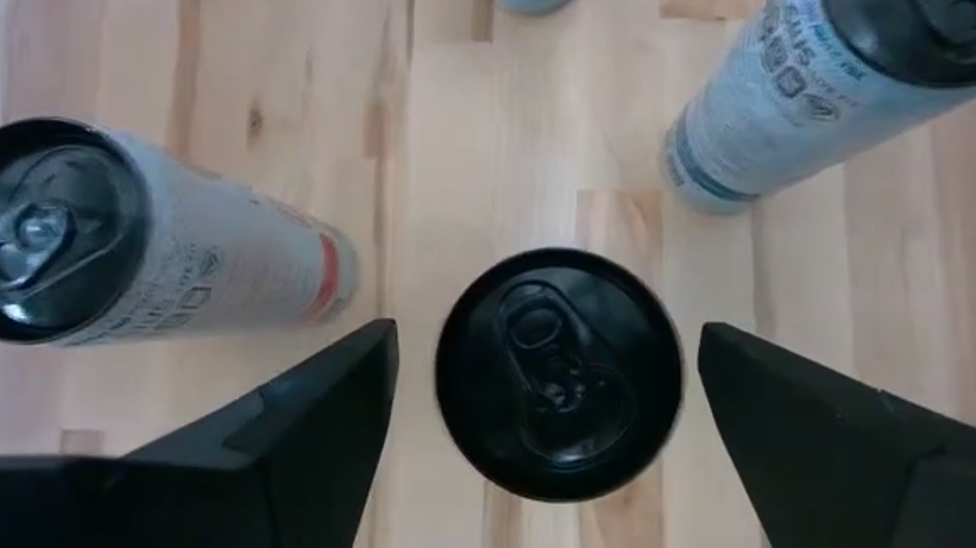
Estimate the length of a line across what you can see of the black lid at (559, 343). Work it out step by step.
Physical span ~ 5.2 cm
Edges: (559, 251), (559, 501)
Span in pixels = 501 - 251 = 250 px
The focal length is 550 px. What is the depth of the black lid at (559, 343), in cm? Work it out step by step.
Depth = focal length * physical span / span in pixels = 550 * 5.2 / 250 = 11.4 cm
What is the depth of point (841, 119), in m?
0.15
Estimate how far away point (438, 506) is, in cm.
26.6
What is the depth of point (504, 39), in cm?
29.0
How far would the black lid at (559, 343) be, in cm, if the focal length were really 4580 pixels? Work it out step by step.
Depth = focal length * physical span / span in pixels = 4580 * 5.2 / 250 = 95.3 cm
